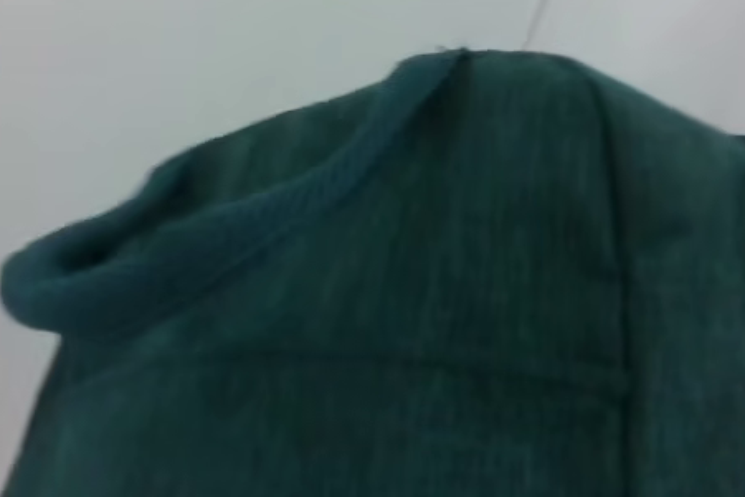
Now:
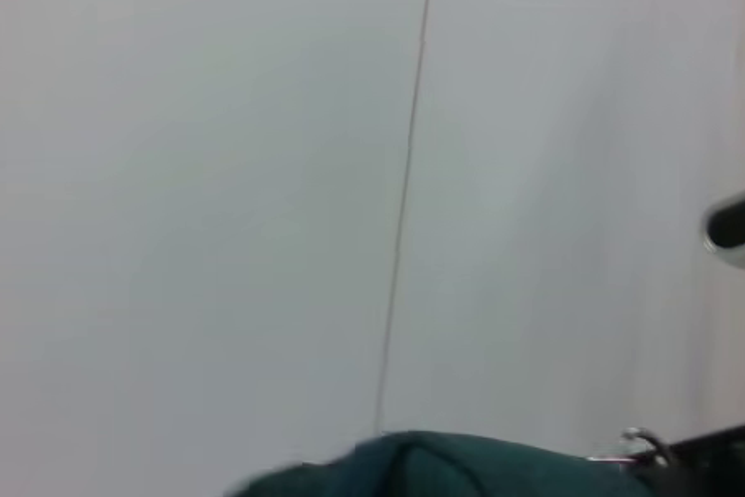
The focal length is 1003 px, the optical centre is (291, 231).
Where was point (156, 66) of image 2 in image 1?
out of view
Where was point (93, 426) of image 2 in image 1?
[178, 126]
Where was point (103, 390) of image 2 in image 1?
[196, 90]
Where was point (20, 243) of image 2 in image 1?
out of view
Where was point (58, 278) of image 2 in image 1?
out of view
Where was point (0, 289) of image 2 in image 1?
out of view
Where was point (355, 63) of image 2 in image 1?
out of view
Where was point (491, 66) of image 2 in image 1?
out of view
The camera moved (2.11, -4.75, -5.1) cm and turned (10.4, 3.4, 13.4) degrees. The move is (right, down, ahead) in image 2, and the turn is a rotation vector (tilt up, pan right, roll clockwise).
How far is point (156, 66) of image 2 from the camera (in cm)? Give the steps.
Match in image 1: out of view, so can't triangulate
Depth: about 54.1 cm
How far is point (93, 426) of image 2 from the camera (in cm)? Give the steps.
Match in image 1: (178, 126)
Lens distortion: small
Corrected for the turn = (178, 126) rotated by (-10.4, -3.4, -13.4) degrees = (117, 343)
Shift in y = 343 - 426 = -83 px
Pixels from centre = 343 - 231 = 112 px
Depth = (focal length * move down - pixels from centre * move ahead) / shift = (1003 * (-4.75) - 112 * (-5.1)) / (-83) = (-4764.25 - (-571.2)) / (-83) = -4193.05 / (-83) = 50.5 cm
